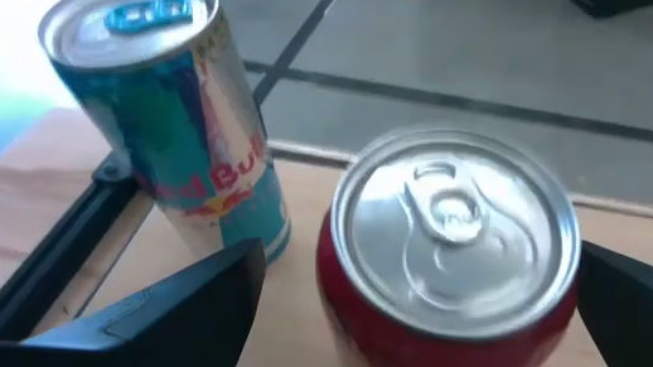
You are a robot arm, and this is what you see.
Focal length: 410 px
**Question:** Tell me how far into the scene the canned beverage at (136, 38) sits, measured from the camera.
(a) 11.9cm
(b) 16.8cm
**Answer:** a

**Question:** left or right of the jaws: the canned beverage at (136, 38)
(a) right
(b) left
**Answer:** b

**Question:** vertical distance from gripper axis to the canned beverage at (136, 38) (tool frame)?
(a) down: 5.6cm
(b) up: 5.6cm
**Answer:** b

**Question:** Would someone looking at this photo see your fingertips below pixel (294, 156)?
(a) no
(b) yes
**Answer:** b

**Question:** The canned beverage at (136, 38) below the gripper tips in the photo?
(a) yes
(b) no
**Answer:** b

